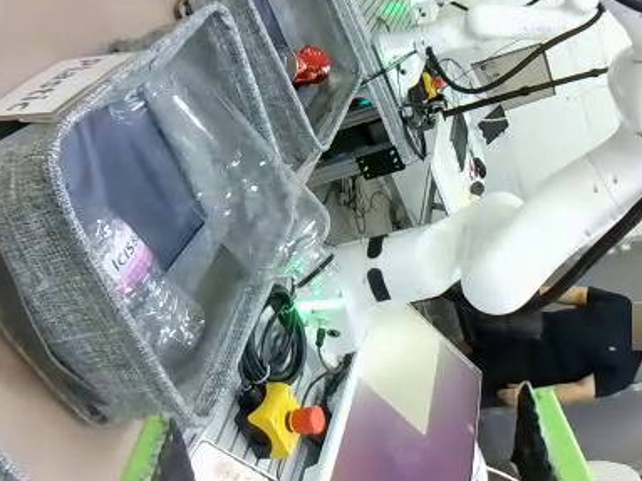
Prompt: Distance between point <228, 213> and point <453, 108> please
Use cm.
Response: approx. 190.1 centimeters

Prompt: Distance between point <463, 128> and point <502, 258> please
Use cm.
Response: approx. 185.7 centimeters

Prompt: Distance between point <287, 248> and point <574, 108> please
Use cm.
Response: approx. 302.6 centimeters

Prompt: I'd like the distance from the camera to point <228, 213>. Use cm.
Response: approx. 59.8 centimeters

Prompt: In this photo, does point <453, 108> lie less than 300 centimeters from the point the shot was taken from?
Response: yes

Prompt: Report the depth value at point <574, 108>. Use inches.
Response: approx. 121.7 inches

